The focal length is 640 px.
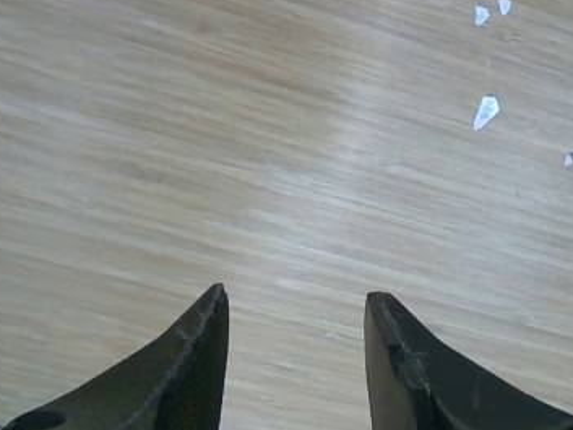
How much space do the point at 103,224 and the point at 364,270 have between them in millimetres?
123

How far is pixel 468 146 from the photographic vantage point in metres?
0.285

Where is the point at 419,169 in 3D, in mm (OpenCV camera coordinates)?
(61, -21, 288)

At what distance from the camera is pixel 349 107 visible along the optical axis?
0.916 ft

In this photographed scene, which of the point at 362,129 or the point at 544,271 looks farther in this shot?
the point at 544,271

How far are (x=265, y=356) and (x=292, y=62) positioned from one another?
0.144 m

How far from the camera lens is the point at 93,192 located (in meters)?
0.290

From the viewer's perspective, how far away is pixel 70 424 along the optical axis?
74mm

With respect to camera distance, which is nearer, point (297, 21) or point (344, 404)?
point (297, 21)

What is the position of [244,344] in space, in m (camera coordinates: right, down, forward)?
(-0.021, 0.064, 0.316)

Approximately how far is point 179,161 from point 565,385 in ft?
0.752

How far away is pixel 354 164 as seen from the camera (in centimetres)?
28.7

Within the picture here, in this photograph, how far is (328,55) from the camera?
0.892 feet

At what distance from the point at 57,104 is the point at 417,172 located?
0.527ft

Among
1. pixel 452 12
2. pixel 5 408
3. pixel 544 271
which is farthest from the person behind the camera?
pixel 5 408

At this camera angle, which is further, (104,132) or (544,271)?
(544,271)

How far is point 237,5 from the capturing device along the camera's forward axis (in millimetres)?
265

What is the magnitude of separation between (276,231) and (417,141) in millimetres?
76

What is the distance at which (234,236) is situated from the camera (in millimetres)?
298

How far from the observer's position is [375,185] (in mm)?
291

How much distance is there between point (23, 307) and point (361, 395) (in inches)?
6.77

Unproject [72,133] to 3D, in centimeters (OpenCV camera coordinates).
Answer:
(-9.3, -3.5, 28.1)

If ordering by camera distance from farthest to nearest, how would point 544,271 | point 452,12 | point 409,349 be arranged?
point 544,271
point 452,12
point 409,349
